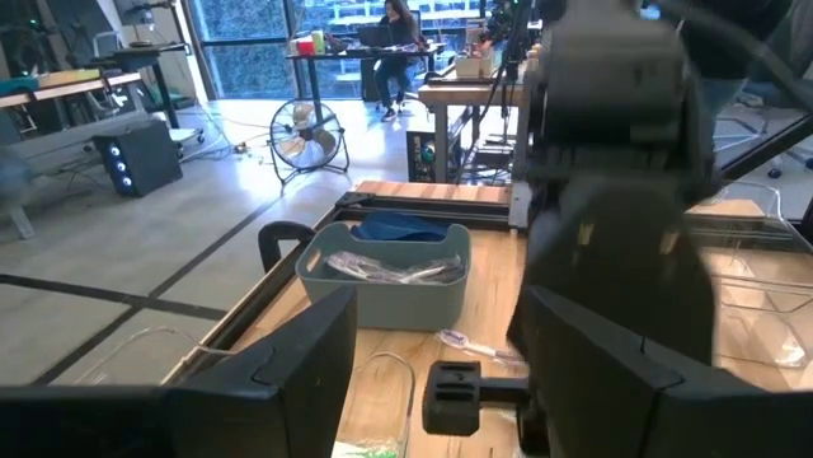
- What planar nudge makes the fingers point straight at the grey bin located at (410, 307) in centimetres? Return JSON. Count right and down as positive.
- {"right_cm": -0.9, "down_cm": 18.1}
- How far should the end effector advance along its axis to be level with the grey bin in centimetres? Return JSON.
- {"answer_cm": 31.0}
